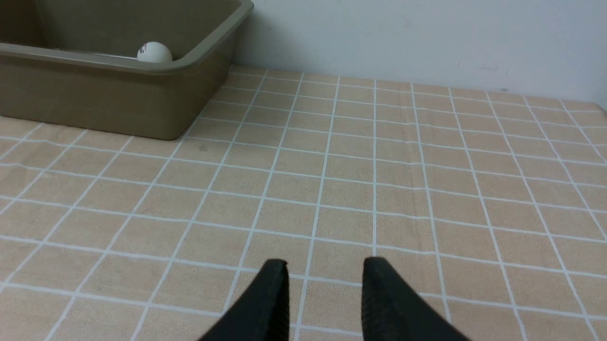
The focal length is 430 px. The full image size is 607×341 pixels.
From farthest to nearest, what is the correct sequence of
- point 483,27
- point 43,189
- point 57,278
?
point 483,27, point 43,189, point 57,278

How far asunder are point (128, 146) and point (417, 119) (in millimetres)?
311

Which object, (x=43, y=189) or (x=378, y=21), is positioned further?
(x=378, y=21)

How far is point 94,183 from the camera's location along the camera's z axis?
1.201ft

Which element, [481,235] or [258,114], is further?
[258,114]

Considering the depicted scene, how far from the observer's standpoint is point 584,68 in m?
0.540

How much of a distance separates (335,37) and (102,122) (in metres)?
0.297

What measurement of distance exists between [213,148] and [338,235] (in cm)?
16.3

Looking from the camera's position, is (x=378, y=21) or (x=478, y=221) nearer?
(x=478, y=221)

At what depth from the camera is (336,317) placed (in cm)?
27.4

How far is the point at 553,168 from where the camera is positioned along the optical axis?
1.417ft

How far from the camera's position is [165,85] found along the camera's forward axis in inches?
14.44

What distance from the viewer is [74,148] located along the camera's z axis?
15.93 inches

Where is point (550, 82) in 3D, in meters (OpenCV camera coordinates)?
(0.306, -0.123, 0.557)

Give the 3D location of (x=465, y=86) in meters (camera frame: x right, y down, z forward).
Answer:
(0.203, -0.122, 0.573)

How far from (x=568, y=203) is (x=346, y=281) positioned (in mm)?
230

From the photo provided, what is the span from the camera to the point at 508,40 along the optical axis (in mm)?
531

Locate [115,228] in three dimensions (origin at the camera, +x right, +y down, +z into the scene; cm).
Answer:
(-14.8, 3.8, 32.4)

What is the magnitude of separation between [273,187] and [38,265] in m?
0.180

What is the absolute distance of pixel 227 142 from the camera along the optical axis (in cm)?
43.0

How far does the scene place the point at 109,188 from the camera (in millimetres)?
363

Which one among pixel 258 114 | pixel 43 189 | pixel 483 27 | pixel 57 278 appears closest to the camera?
pixel 57 278

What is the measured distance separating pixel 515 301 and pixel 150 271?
249mm
